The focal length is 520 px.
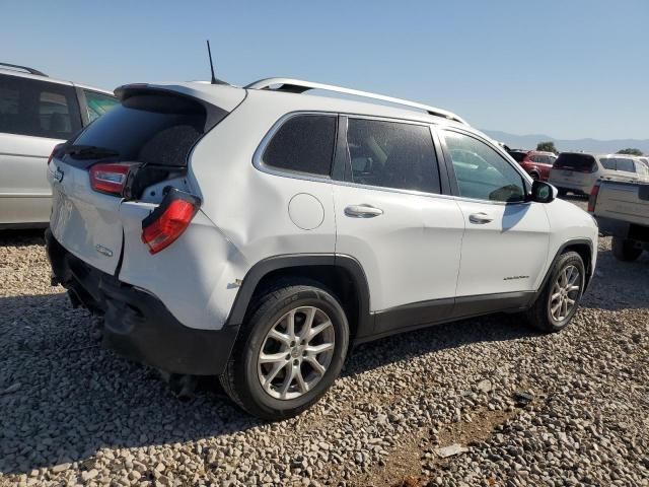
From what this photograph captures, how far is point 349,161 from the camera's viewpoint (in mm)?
3008

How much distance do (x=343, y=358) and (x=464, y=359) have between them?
4.41 feet

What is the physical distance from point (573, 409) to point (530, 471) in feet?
2.68

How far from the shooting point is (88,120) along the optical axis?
5.81 metres

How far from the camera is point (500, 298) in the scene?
400 cm

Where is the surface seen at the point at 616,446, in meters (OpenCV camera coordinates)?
(1.65, 1.15, 2.92)

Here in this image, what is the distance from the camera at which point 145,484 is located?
232 cm

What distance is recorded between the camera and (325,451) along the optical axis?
2664 mm

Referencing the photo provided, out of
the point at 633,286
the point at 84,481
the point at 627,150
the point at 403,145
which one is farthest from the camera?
the point at 627,150

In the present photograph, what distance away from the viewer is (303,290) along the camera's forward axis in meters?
2.74

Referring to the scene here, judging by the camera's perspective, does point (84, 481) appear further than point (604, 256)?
No

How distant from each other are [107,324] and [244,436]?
919 mm

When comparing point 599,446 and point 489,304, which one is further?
point 489,304

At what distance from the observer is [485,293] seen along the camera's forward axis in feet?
12.6

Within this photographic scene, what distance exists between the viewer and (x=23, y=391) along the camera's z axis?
9.48 ft

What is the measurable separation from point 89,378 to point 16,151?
10.6 ft

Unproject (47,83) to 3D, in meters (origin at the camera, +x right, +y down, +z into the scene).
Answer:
(-3.02, -1.74, 5.61)

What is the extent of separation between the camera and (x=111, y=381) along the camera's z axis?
308cm

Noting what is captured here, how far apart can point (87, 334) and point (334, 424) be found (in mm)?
1907

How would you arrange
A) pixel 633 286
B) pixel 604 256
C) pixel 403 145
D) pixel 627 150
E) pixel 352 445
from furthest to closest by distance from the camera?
pixel 627 150 > pixel 604 256 > pixel 633 286 > pixel 403 145 > pixel 352 445

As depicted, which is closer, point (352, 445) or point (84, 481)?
point (84, 481)

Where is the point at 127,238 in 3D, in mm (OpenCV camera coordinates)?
(-935, -22, 2441)

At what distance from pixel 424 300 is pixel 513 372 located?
1.00 meters
